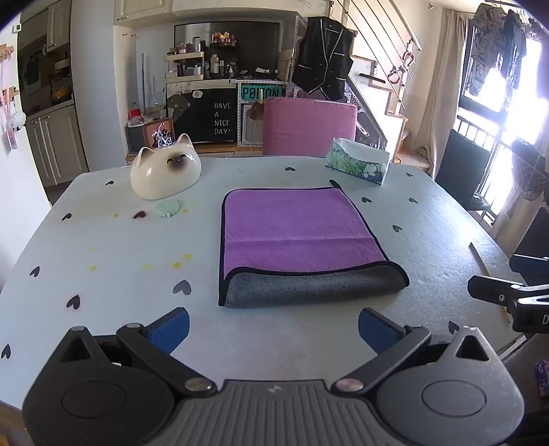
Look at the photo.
<question>Locate a pink chair with one point.</question>
<answer>(308, 125)</answer>
<question>Tell me the distance from the viewpoint to the purple towel seen at (294, 230). (Unit: centimeters) Digits only.</question>
<answer>47.7</answer>
<question>Point to a tissue box.</question>
<answer>(358, 161)</answer>
<question>Estimate how far from the lens the pale heart-print table seen at (103, 274) is. (Unit: centimeters) Digits only.</question>
<answer>36.3</answer>
<question>Assess if the tape measure seen at (391, 117) is at a larger distance from the camera than the spot at pixel (266, 327).</question>
<answer>Not in this picture.</answer>
